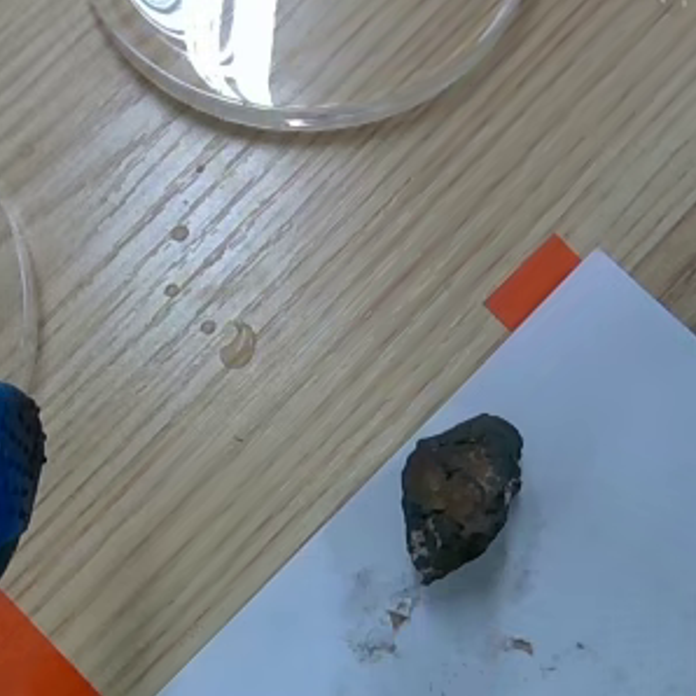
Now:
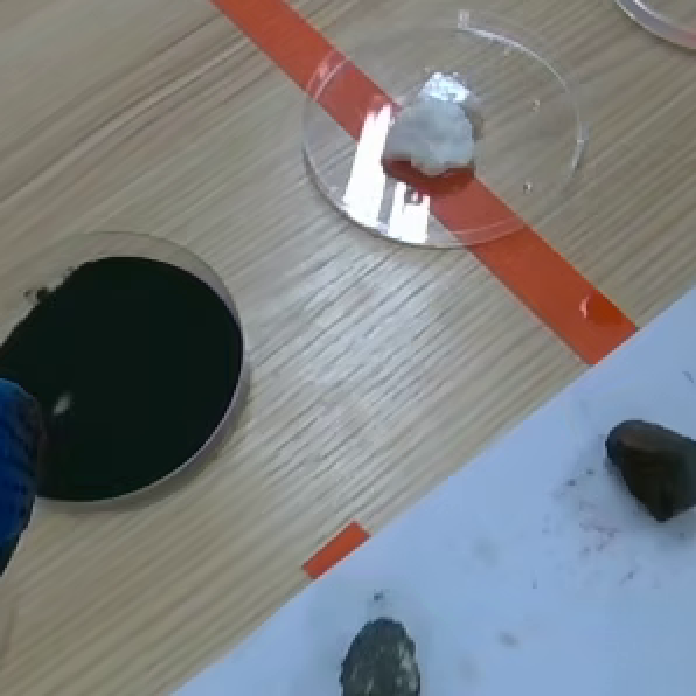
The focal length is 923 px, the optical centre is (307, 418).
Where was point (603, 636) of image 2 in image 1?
out of view
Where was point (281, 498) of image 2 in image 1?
out of view
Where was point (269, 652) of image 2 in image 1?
out of view
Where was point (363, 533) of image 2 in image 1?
out of view
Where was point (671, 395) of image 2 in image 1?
out of view
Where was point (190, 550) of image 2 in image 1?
out of view
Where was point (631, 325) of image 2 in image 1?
out of view
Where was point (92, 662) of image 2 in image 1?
out of view
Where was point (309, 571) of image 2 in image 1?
out of view
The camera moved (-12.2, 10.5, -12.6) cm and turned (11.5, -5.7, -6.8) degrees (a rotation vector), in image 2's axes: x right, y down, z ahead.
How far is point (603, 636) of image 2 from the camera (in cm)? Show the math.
Same point in image 1: out of view, so can't triangulate
Estimated depth ~ 23.8 cm
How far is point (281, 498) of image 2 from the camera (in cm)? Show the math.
Same point in image 1: out of view, so can't triangulate
Estimated depth ~ 26.1 cm
